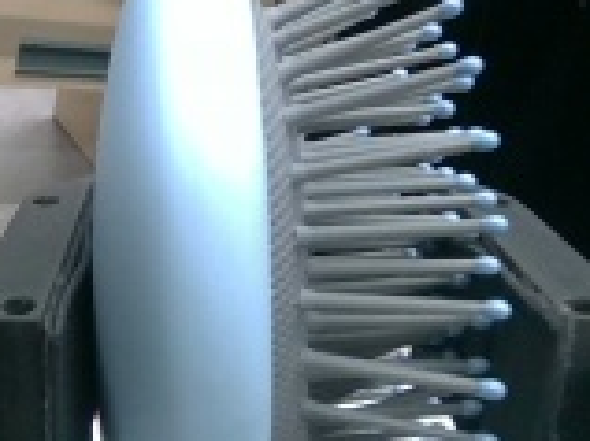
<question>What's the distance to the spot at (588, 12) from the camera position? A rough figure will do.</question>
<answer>About 135 centimeters</answer>
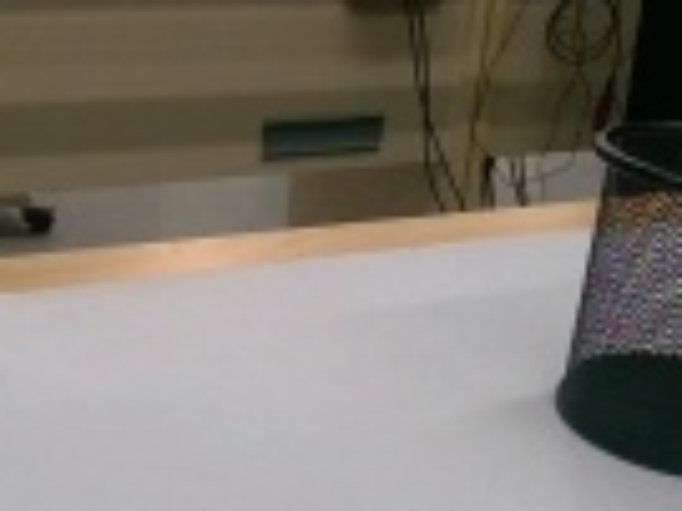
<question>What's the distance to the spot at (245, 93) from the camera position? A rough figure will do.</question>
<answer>About 165 centimeters</answer>
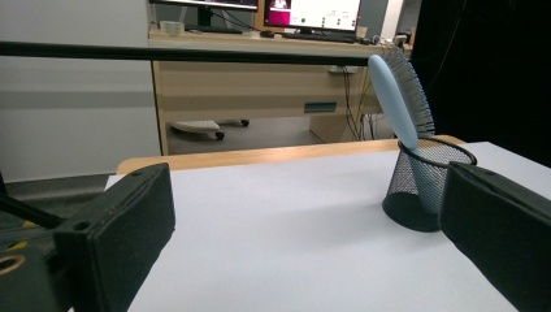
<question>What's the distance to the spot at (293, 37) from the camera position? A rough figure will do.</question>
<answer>About 163 centimeters</answer>
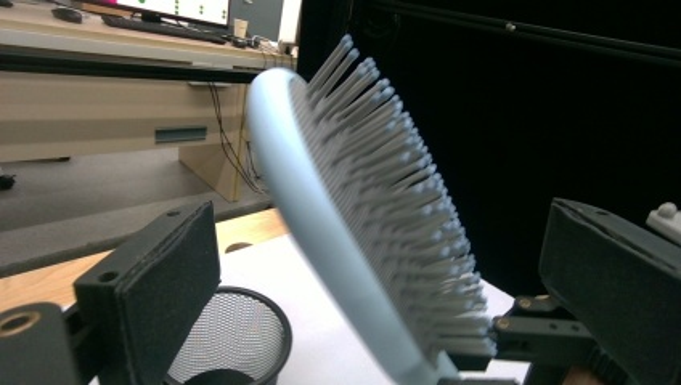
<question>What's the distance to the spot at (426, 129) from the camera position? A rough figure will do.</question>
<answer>About 136 centimeters</answer>
